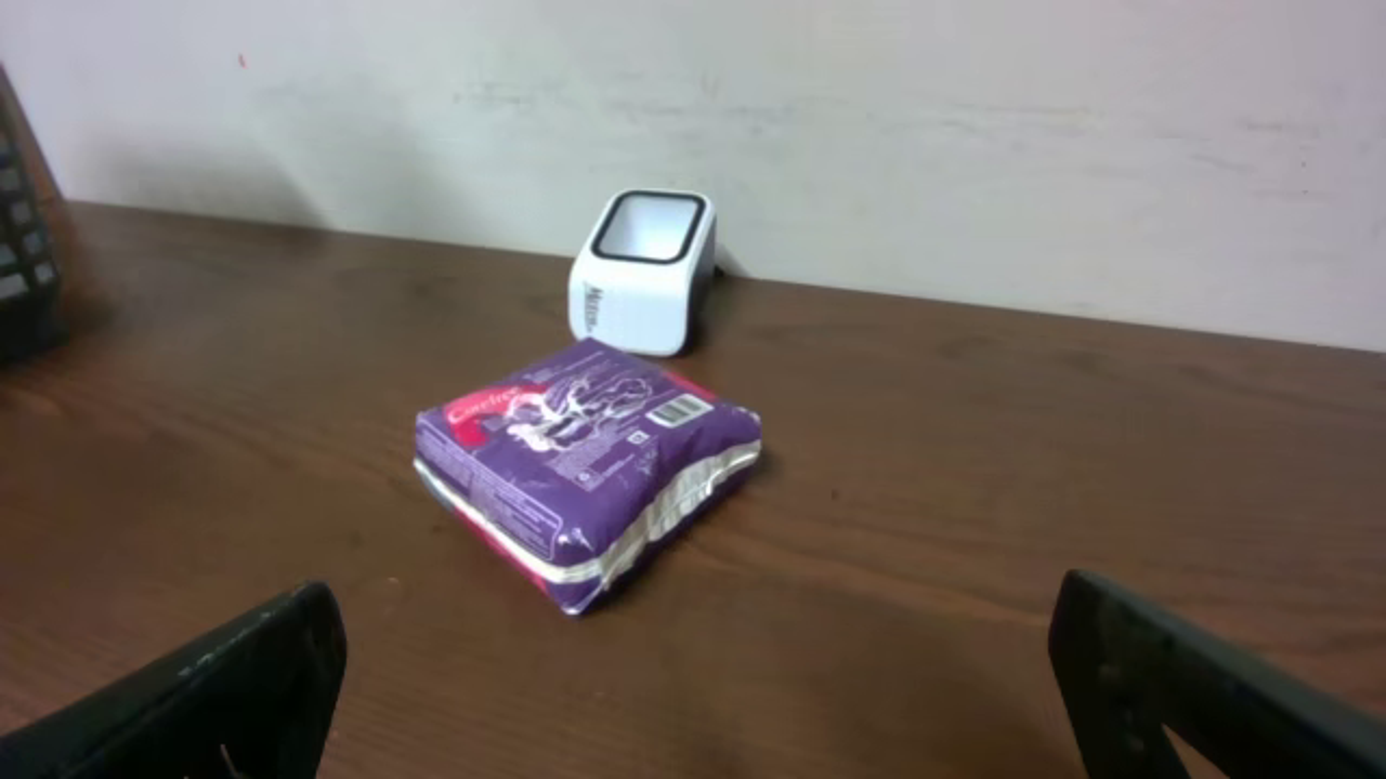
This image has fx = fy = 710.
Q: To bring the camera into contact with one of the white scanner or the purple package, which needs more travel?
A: the white scanner
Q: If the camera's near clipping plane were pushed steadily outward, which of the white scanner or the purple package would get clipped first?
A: the purple package
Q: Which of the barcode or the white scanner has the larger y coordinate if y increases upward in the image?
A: the white scanner
